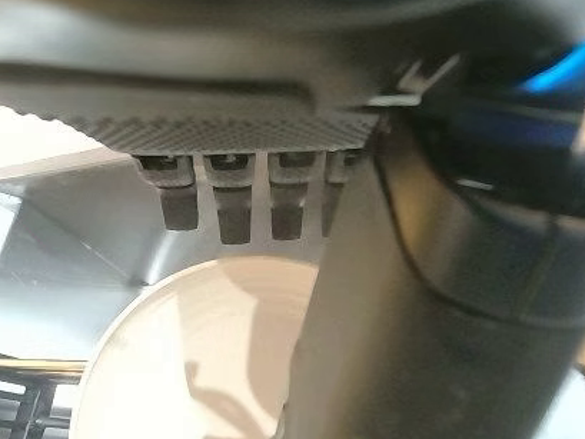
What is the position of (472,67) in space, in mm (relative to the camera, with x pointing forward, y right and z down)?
(52, 20, -17)

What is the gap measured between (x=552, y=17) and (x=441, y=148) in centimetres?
1.6

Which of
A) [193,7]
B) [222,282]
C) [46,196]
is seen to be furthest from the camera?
[46,196]

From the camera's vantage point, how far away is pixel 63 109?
0.061 metres

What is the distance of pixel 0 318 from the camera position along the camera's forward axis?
13.15 inches

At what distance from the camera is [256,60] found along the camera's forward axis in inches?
2.00

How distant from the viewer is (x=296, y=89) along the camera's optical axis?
0.054 meters

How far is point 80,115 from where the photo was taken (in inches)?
2.50

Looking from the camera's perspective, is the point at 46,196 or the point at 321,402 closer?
the point at 321,402

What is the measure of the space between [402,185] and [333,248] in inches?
0.77

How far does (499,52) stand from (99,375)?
234mm

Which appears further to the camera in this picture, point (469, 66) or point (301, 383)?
point (301, 383)

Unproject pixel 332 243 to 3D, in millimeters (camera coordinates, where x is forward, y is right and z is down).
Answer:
(70, 6, 4)

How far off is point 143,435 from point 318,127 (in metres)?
0.213

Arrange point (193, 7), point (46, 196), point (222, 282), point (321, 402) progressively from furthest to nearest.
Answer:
point (46, 196) → point (222, 282) → point (321, 402) → point (193, 7)

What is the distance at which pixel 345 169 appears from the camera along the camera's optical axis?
4.74 inches

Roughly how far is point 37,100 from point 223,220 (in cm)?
10.1

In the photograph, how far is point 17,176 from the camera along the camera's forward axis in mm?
351

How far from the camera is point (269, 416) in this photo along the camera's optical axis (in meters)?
0.213

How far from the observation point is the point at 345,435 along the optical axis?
0.067 m

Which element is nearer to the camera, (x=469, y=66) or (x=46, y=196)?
(x=469, y=66)

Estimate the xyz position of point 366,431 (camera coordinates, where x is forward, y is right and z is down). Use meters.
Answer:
(0.064, 0.011, 0.032)

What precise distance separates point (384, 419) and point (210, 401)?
0.180 m
